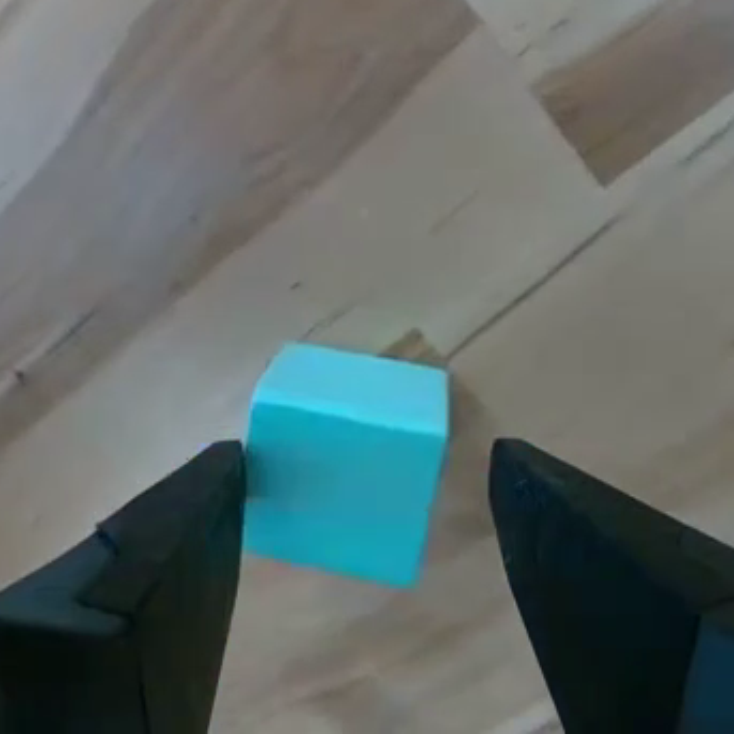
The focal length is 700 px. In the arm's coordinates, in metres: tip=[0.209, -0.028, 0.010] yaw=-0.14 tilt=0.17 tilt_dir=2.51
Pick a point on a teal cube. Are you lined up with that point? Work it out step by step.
Teal cube: at (347, 463)
Where the gripper would land: (377, 476)
Error right in the image ≈ -0.004 m
Error up in the image ≈ 0.004 m
Image right, in the arm's axes = (cos(yaw), sin(yaw)) = (cos(-0.14), sin(-0.14)) = (0.990, -0.140)
Image up, in the arm's axes = (-sin(yaw), cos(yaw)) = (0.140, 0.990)
Move = error right × image right + error up × image up = -0.004 × (0.990, -0.140) + 0.004 × (0.140, 0.990) = (-0.003, 0.005) m
Target = tip + move = (0.209, -0.028) + (-0.003, 0.005) = (0.206, -0.023) m
Length of the move = √((-0.003)² + 0.005²) = 0.006 m
Lined up (within 0.02 m)? 0.006 < 0.02, so yes
